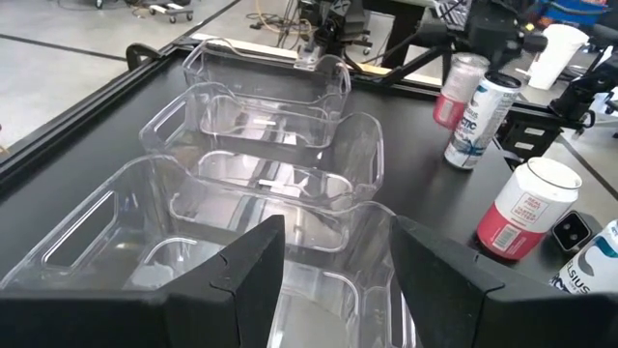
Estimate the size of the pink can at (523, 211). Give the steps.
Actual size: about 12.7 cm
Edge pixels: (491, 251), (562, 164)
Apparent size = sqrt((562 - 491)^2 + (251 - 164)^2) = 112 px
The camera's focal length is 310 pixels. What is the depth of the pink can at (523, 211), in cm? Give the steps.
Distance from the camera = focal length * actual size / apparent size = 310 * 12.7 / 112 = 35.2 cm
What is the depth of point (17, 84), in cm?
249.9
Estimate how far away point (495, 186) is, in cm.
51.5
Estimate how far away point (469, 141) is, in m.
0.511
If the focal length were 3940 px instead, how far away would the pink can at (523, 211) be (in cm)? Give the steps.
Distance from the camera = focal length * actual size / apparent size = 3940 * 12.7 / 112 = 446.8 cm
